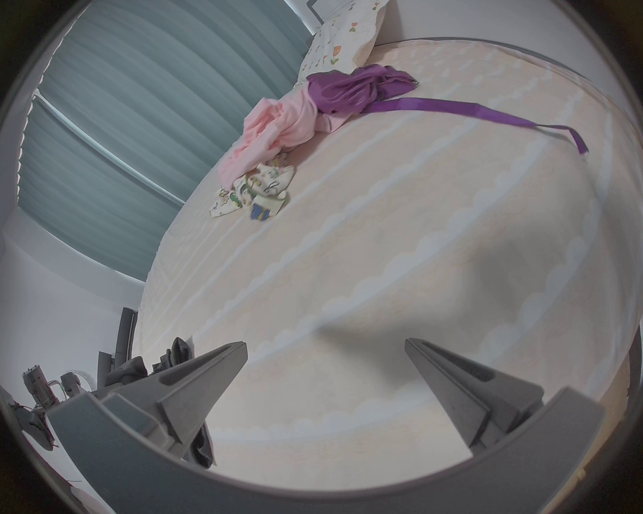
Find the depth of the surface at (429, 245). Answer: The camera is 11.2 cm from the surface at (429, 245).
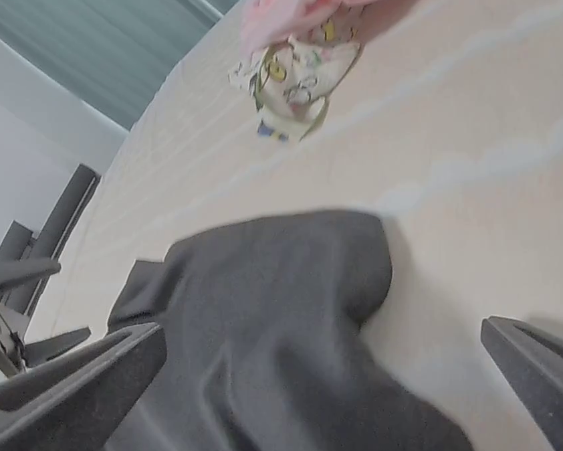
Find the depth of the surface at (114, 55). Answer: The camera is 205.3 cm from the surface at (114, 55).
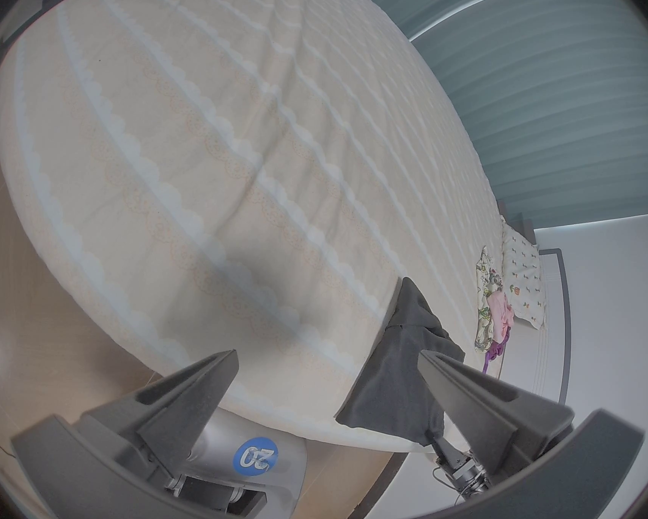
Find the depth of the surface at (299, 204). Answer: The camera is 18.4 cm from the surface at (299, 204).
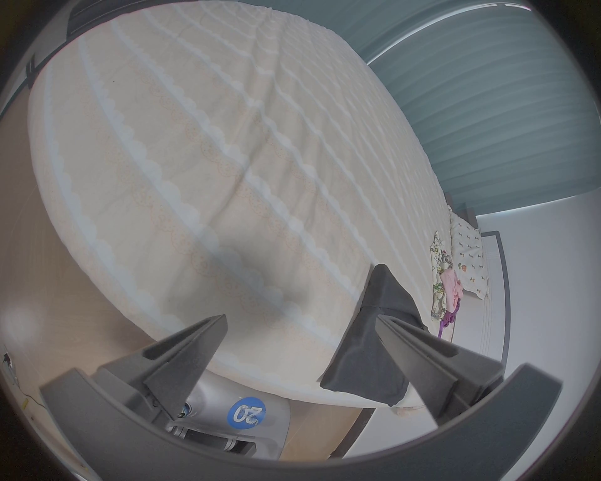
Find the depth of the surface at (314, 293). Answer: The camera is 18.6 cm from the surface at (314, 293).
